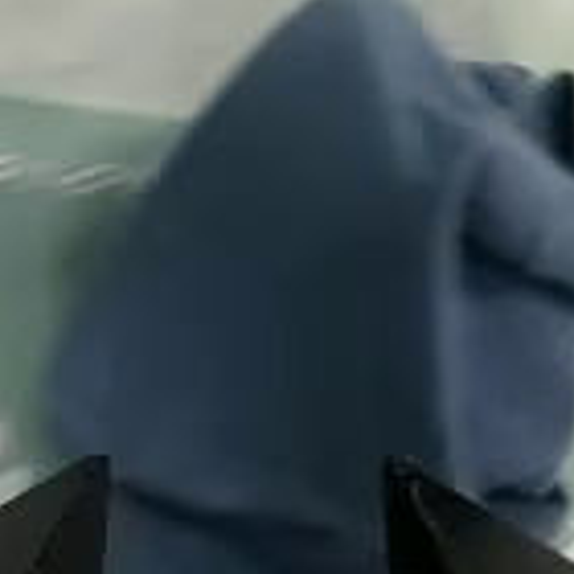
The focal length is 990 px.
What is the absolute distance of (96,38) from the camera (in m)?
0.269

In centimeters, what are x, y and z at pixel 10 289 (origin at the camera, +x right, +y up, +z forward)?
(-7.4, -0.1, 26.3)

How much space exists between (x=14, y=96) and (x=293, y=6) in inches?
4.30

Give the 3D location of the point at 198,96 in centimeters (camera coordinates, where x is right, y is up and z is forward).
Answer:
(-2.7, 5.8, 30.2)

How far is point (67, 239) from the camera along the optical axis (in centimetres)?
27.5

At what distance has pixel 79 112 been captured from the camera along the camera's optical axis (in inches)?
10.61

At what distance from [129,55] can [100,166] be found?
3.2 cm

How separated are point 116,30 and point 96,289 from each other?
7.2 centimetres

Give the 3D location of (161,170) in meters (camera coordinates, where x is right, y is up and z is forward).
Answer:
(-0.037, 0.034, 0.290)

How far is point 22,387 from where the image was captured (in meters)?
0.273

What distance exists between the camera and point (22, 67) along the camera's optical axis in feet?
0.829

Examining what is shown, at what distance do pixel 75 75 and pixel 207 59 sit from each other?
0.049 meters

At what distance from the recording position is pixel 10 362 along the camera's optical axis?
268 millimetres

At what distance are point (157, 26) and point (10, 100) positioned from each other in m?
0.053

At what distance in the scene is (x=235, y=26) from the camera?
0.307 m

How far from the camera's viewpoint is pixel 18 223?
0.858 feet

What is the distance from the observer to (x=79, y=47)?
26.5 centimetres
